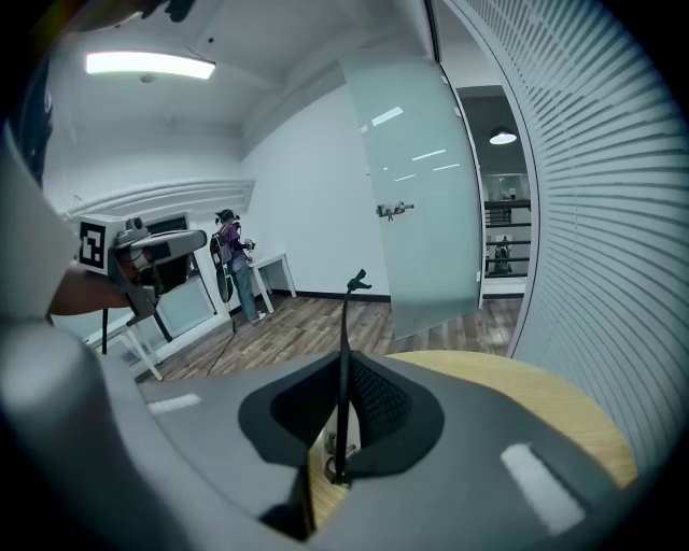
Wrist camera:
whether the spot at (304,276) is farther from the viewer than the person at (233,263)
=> yes
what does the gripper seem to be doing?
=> it seems to be handling a thin black strip-like object over a tabletop.
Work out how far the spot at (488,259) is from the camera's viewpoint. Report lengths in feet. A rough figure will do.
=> 4
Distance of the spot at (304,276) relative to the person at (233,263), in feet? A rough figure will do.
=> 3
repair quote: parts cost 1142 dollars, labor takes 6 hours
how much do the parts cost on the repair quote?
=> the parts cost 1142 dollars.
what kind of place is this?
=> it looks like a bright indoor room with white walls, a wood-look floor and a frosted glass door.
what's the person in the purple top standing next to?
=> a white table
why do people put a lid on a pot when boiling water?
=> the lid traps heat so the water boils faster.
